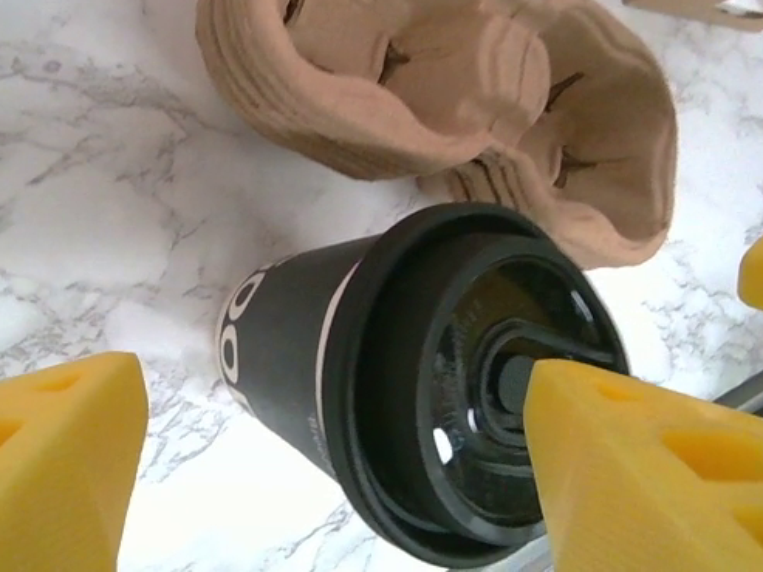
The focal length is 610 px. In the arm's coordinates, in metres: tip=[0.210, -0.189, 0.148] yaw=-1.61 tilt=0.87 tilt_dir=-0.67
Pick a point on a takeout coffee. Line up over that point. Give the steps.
Takeout coffee: pixel (373, 402)
Spot straight below the gripper: (113, 331)
Gap right in the image ≈ 0.027 m
Gap up in the image ≈ -0.009 m
Image right, in the arm's axes = (cos(yaw), sin(yaw)) = (cos(-1.61), sin(-1.61)) = (-0.039, -0.999)
Image up, in the arm's axes = (-sin(yaw), cos(yaw)) = (0.999, -0.039)
Move = gap right · image right + gap up · image up = 0.027 · (-0.039, -0.999) + (-0.009) · (0.999, -0.039) = (-0.010, -0.027) m
Target = tip + move = (0.210, -0.189) + (-0.010, -0.027) = (0.200, -0.216) m
Distance to move = √((-0.010)² + (-0.027)²) = 0.029 m
Lined up already (within 0.02 m)? 0.029 ≥ 0.02, so no
